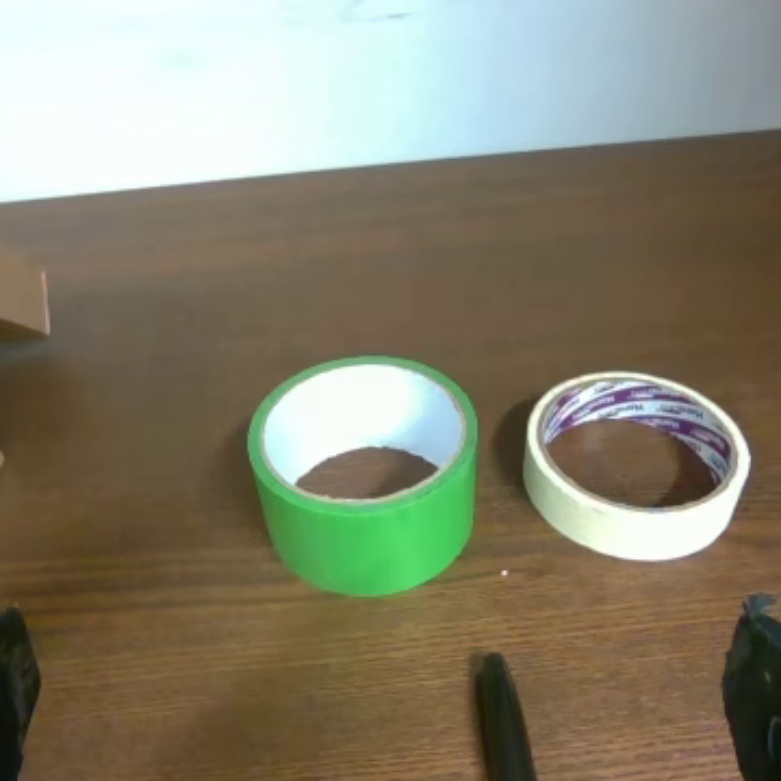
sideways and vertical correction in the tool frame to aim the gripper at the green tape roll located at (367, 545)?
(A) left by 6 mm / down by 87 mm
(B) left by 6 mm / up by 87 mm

(A) left by 6 mm / down by 87 mm

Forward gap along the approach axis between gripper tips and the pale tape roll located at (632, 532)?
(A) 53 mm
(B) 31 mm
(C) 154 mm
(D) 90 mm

(C) 154 mm

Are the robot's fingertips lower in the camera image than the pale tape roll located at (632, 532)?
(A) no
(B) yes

(B) yes

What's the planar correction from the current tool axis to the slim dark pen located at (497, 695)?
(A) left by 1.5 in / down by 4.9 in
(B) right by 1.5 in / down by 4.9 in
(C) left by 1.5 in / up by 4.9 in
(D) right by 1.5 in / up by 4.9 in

(B) right by 1.5 in / down by 4.9 in

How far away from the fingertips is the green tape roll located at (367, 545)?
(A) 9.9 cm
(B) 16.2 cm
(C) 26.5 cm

(B) 16.2 cm

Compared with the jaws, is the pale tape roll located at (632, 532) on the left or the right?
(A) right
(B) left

(A) right

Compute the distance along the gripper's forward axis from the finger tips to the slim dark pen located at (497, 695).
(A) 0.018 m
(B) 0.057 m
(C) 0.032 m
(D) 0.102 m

(D) 0.102 m

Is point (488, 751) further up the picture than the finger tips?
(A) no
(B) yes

(A) no

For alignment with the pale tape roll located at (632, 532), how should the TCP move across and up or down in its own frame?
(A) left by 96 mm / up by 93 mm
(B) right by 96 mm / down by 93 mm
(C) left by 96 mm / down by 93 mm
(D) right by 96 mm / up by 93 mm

(B) right by 96 mm / down by 93 mm

